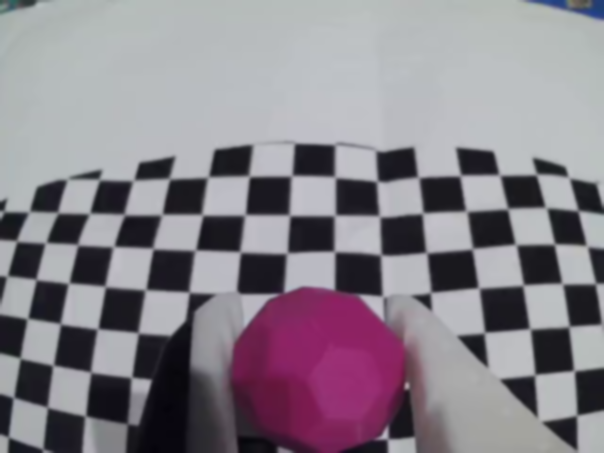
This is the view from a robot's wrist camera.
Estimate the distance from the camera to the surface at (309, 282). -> 21.1 centimetres
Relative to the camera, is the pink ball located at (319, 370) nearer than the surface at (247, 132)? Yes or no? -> Yes
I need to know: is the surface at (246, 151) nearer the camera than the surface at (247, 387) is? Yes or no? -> No
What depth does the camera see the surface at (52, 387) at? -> 17.6 centimetres
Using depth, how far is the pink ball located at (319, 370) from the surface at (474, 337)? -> 12.7 centimetres
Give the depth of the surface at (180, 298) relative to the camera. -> 20.5 centimetres
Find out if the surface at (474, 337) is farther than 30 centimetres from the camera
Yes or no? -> No
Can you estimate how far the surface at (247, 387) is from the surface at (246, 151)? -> 17.6 centimetres
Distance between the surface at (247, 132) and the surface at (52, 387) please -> 16.1 centimetres
